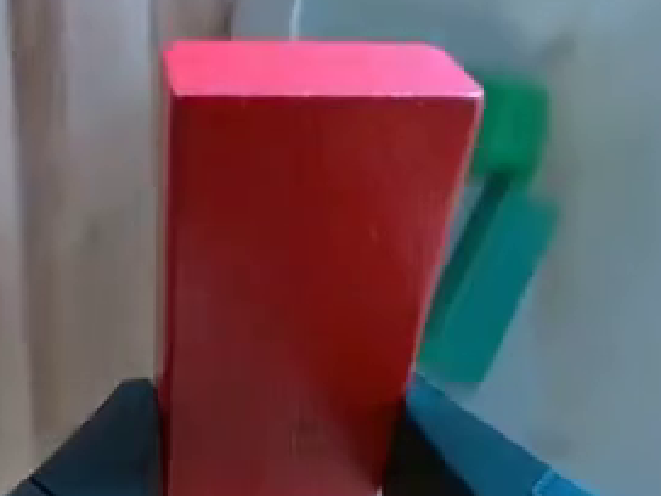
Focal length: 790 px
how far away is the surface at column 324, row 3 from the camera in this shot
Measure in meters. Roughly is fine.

0.28 meters

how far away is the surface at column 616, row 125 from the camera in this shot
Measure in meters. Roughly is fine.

0.28 meters

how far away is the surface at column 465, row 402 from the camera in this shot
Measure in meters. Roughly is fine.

0.30 meters

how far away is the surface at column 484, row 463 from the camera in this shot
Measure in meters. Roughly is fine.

0.08 meters

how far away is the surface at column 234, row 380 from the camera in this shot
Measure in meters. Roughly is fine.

0.09 meters

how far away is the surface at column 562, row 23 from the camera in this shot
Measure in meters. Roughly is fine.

0.30 meters

